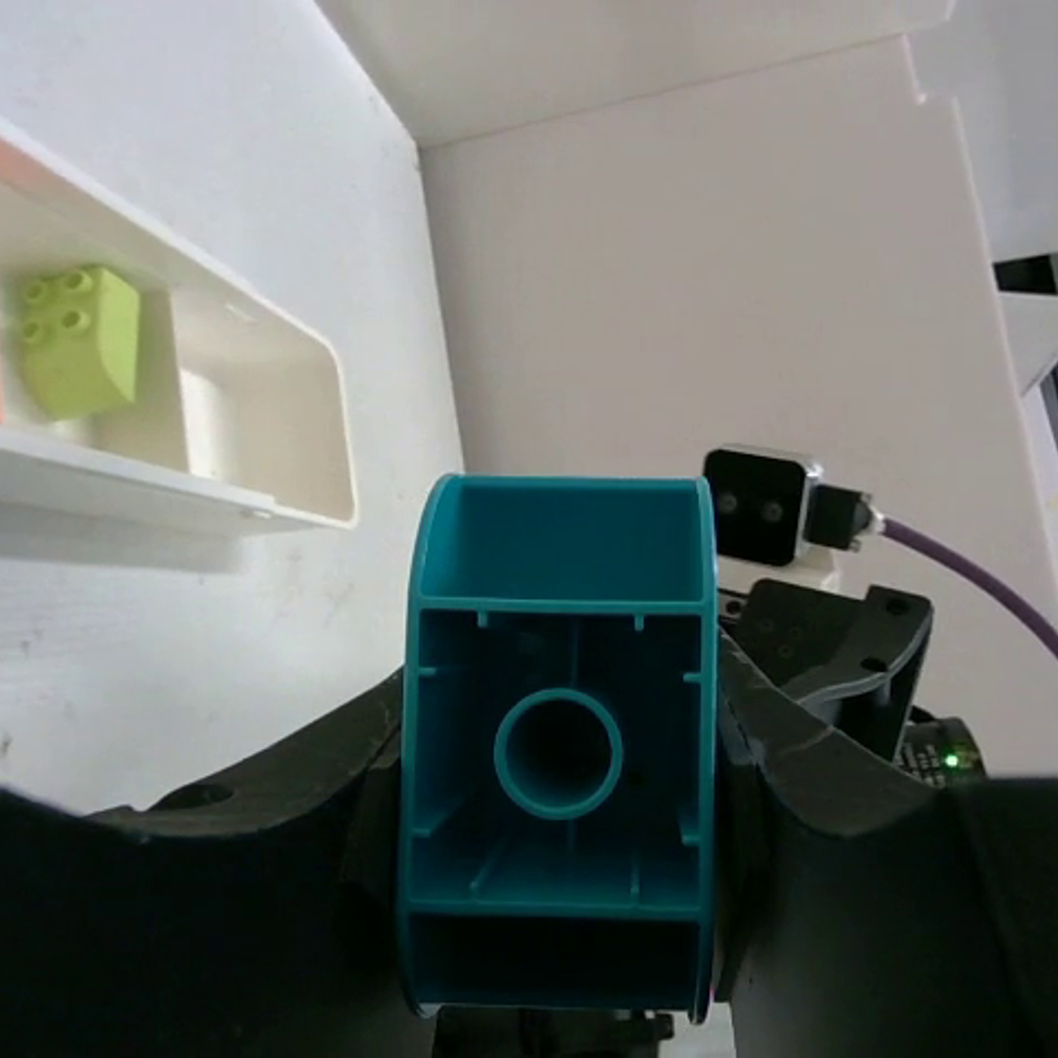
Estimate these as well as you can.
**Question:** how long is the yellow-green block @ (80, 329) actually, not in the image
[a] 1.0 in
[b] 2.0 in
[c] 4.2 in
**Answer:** b

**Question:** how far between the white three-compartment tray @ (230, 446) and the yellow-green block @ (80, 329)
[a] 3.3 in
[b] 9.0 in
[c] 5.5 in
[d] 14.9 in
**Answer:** c

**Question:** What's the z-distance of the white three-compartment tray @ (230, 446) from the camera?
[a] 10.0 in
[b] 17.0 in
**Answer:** b

